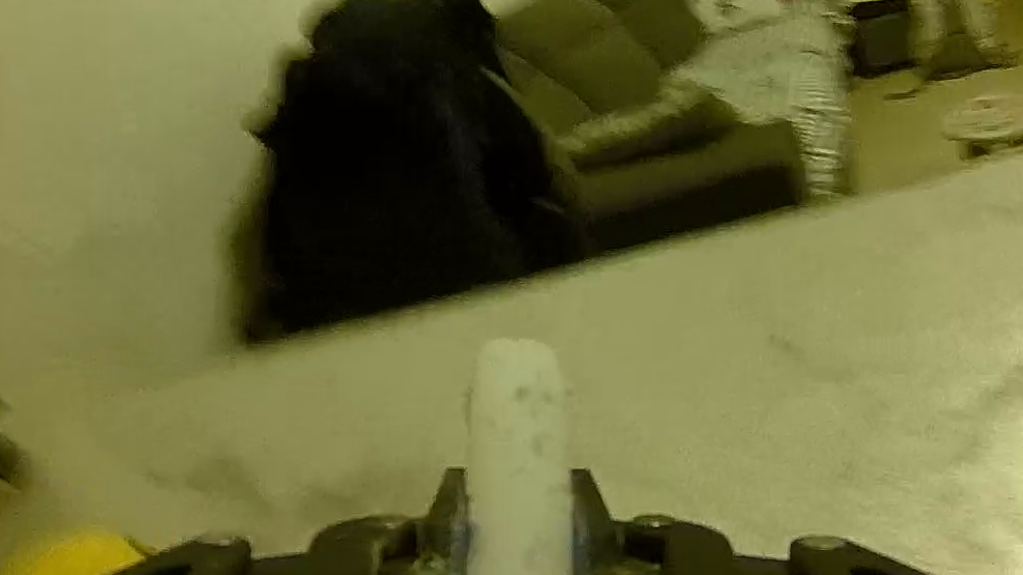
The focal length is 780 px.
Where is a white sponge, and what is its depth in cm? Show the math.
Location: (518, 488)
Edges: (468, 519), (573, 519)
Span in pixels = 573 − 468 = 105 px
Actual span ≈ 1.3 cm
Depth = focal length × actual span / span in pixels = 780 × 1.3 / 105 = 9.7 cm
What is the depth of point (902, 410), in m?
0.205
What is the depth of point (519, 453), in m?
0.104
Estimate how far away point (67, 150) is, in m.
0.869
